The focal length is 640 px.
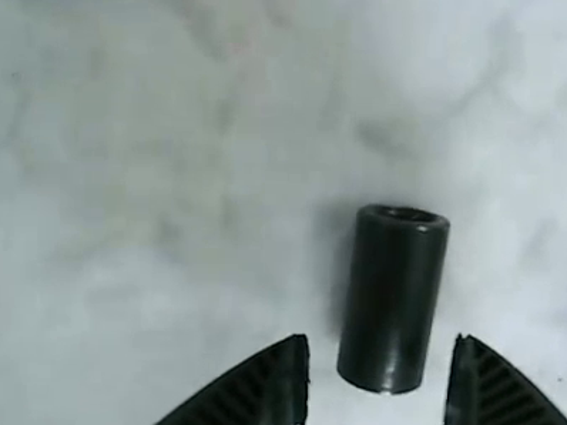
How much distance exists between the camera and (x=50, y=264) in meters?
0.128

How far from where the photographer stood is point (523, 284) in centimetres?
12.6

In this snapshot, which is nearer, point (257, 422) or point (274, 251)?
point (257, 422)

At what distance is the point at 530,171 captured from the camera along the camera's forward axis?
4.80 inches

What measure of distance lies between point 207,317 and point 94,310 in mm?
22

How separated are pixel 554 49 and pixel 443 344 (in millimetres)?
61

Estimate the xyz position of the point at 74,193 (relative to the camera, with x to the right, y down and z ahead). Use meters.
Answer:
(-0.039, -0.003, 0.125)

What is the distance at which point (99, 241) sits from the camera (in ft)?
0.416

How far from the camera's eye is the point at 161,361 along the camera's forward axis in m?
0.131

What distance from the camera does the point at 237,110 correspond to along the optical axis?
122mm

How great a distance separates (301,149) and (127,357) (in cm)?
5.4

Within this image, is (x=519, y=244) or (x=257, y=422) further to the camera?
(x=519, y=244)

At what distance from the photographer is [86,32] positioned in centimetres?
12.0

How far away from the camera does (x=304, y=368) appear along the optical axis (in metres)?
0.122

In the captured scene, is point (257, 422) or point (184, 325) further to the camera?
point (184, 325)

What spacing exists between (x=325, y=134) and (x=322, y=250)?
0.073 feet

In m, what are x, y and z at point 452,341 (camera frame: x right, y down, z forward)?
(0.035, 0.027, 0.129)

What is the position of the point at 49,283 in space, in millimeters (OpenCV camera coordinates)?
(-45, 14, 129)

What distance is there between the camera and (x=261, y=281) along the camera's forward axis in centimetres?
12.8
